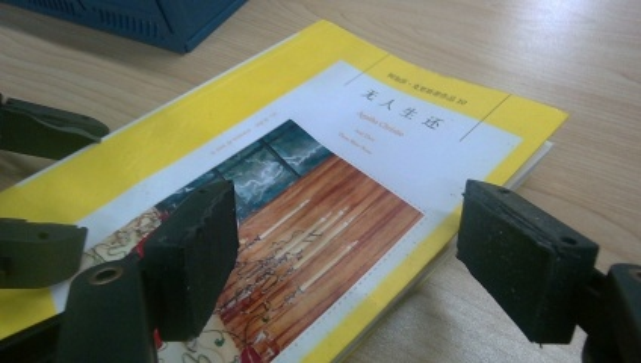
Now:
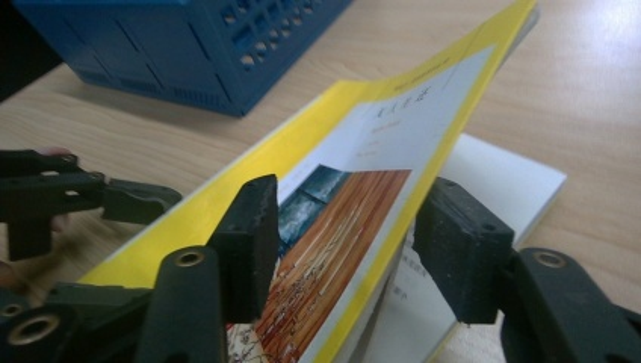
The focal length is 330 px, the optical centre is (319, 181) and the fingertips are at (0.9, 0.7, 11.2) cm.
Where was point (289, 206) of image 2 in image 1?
[250, 158]
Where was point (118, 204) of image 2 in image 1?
[22, 131]
